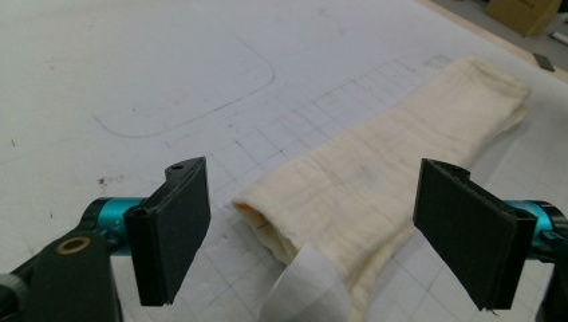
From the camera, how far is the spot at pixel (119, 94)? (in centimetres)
20.4 cm

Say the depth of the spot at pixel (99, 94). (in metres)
0.200 m

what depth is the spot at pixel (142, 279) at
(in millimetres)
67 mm

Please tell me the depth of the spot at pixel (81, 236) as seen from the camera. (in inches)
2.6 in

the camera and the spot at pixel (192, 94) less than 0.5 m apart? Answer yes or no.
Yes

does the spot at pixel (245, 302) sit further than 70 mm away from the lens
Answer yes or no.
Yes

